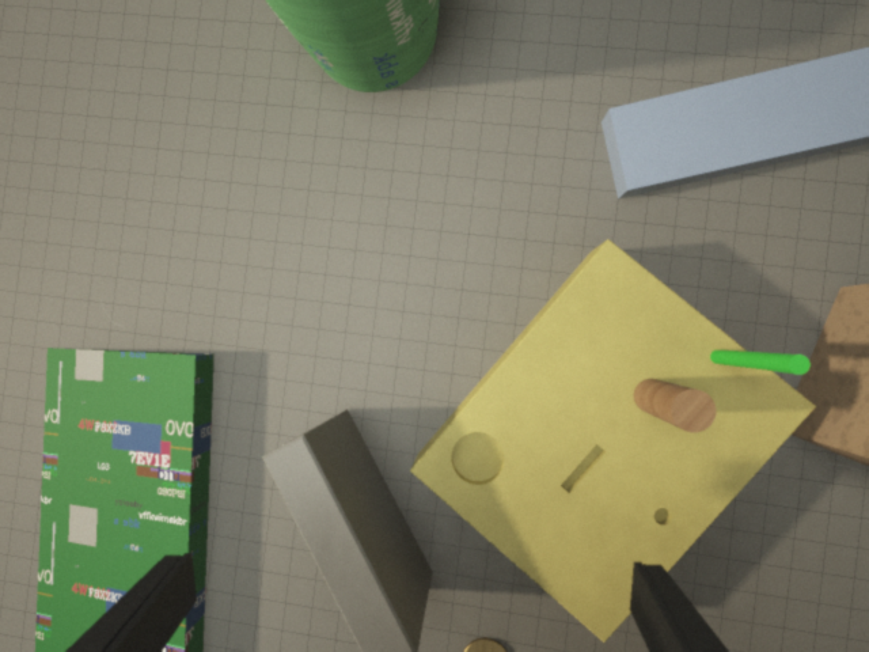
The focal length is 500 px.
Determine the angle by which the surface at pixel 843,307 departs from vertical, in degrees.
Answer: 0
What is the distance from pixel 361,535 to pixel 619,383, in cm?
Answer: 10.1
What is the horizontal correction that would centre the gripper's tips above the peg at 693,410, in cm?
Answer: 8.1
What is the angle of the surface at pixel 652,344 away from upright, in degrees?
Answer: 90
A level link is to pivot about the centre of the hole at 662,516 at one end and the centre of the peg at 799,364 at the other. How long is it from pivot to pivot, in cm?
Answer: 5.8
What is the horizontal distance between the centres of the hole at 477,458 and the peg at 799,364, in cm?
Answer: 9.0
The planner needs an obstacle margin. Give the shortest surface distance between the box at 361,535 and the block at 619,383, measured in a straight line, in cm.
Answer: 1.8
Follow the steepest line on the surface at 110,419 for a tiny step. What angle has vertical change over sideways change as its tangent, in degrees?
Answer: 11
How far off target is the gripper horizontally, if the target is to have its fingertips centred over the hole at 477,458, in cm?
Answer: 1.6
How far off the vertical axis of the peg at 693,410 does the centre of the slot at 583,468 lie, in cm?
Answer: 3.5
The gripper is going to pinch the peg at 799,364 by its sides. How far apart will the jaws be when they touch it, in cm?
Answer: 0.5
